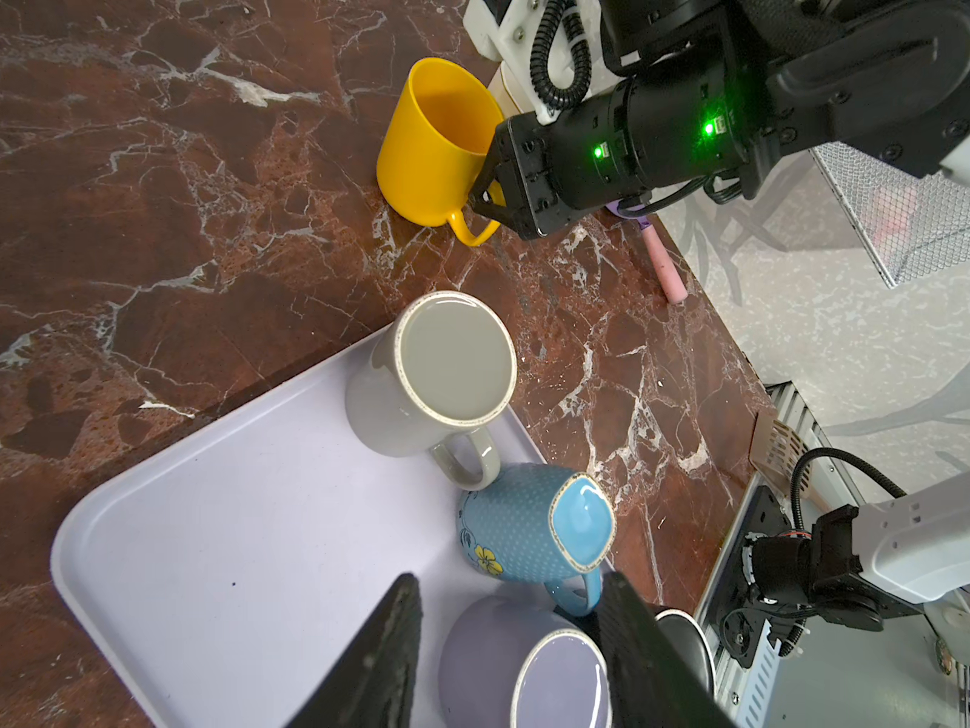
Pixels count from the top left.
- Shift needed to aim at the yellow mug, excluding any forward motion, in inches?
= left by 2.2, up by 3.4
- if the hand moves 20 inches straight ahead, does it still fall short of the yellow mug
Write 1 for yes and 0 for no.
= 0
